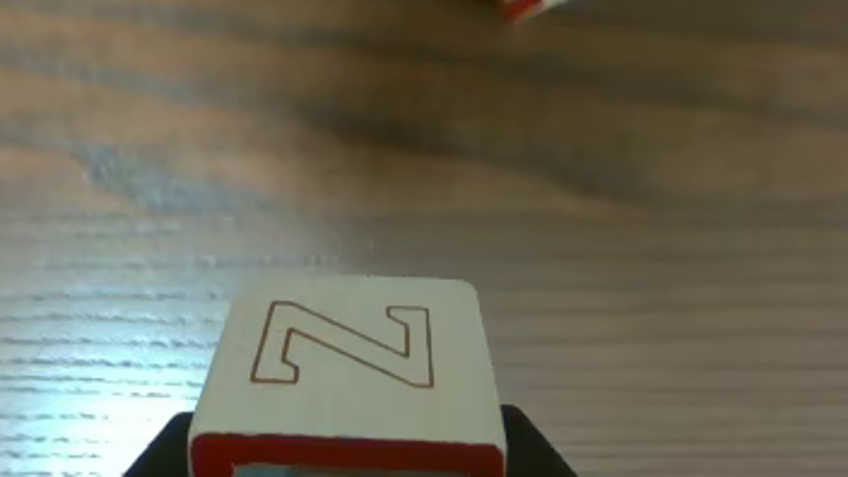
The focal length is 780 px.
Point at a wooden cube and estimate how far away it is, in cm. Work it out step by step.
Position in the image: (348, 432)
Edges: (191, 449), (504, 449)
Apparent size = 504 − 191 = 313 px
Actual size ≈ 3.0 cm
Depth = focal length × actual size / apparent size = 780 × 3.0 / 313 = 7.5 cm
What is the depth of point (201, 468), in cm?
7.5
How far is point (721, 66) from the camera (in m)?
0.151
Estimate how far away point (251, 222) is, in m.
0.155
